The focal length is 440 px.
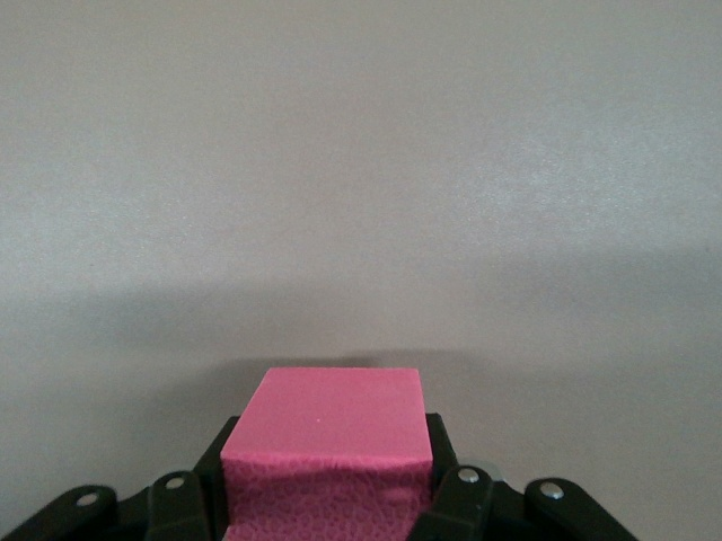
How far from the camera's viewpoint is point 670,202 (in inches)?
8.83

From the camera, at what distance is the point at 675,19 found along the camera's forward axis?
220 millimetres

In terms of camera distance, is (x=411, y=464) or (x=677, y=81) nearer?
(x=411, y=464)

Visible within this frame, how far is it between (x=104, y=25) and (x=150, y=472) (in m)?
0.244

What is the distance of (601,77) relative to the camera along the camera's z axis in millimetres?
223

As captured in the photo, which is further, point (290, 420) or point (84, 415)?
point (84, 415)

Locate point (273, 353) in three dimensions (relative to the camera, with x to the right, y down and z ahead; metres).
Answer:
(-0.048, 0.043, 0.234)

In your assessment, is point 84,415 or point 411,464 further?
point 84,415

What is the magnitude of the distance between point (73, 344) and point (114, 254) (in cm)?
5.5

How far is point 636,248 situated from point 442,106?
0.125 m

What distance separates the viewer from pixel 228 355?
0.770 feet

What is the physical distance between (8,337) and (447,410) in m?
0.244

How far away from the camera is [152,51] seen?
0.753 feet

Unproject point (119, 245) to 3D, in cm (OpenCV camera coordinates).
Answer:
(-13.2, -1.5, 23.5)

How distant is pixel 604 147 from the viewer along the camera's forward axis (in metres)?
0.224

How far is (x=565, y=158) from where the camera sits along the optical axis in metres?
0.225

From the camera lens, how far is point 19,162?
235mm

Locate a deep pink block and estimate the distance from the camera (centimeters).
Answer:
(327, 444), 12.1 centimeters
